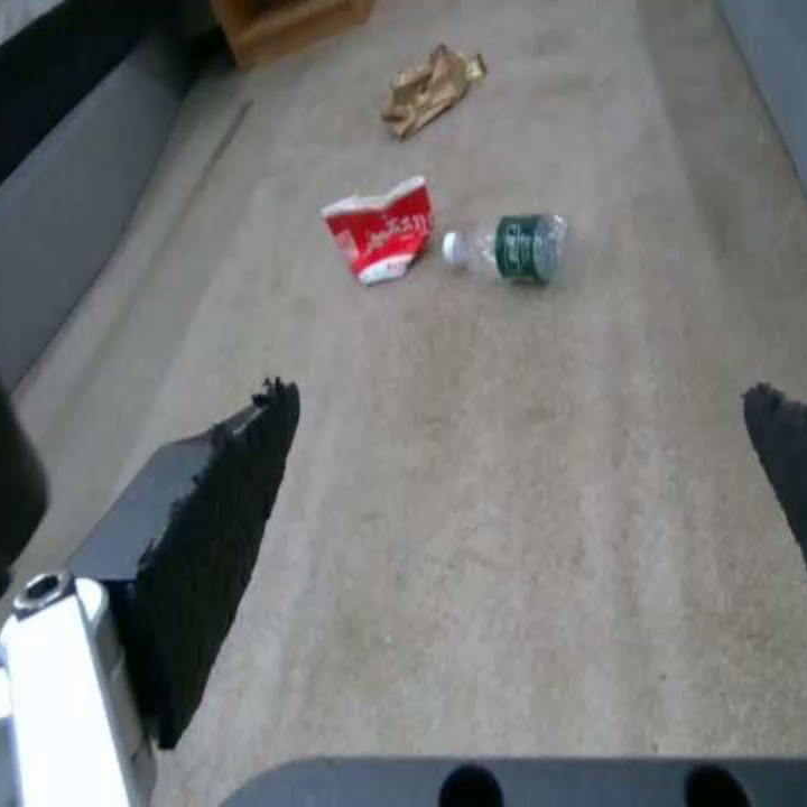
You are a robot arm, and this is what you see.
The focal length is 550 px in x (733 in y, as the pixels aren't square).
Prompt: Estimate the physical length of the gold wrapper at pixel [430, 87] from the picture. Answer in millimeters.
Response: 224 millimeters

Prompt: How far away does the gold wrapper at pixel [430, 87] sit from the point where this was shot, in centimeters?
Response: 101.1 centimeters

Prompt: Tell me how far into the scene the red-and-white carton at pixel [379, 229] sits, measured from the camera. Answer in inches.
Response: 30.4 inches

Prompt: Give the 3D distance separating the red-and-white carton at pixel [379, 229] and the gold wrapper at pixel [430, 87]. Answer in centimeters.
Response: 35.2 centimeters

